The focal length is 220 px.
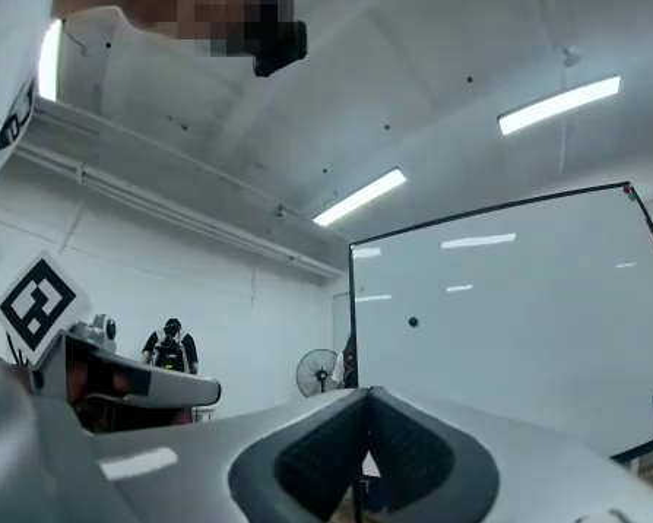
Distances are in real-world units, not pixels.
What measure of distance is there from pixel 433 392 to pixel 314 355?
2549mm

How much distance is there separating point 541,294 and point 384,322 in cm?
50.2

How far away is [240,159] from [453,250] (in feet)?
9.527

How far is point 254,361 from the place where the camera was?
8.978 feet

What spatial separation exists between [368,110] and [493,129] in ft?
4.670

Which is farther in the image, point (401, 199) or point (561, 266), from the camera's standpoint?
point (401, 199)

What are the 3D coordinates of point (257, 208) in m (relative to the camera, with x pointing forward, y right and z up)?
(3.034, -0.949, 0.731)

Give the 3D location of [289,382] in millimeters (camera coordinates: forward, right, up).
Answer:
(2905, -564, -1690)

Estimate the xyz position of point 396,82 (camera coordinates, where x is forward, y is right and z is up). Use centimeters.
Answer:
(181.4, 61.5, 180.1)

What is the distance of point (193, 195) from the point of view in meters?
2.519

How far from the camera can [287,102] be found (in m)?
2.110

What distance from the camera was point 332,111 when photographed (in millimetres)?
2180

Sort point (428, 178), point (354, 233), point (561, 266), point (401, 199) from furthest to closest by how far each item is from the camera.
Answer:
1. point (354, 233)
2. point (401, 199)
3. point (428, 178)
4. point (561, 266)

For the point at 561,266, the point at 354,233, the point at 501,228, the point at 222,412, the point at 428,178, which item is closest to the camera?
the point at 561,266

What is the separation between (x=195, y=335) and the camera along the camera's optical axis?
242.8 centimetres

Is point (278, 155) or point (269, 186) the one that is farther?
point (269, 186)

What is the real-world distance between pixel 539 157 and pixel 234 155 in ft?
12.548

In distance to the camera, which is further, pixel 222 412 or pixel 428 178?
pixel 428 178

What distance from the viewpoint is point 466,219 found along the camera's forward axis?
659mm

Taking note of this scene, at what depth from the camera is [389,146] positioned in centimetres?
246.9

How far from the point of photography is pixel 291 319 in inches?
126.55

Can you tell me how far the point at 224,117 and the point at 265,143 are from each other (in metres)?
0.558

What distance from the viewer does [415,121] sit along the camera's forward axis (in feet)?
7.002
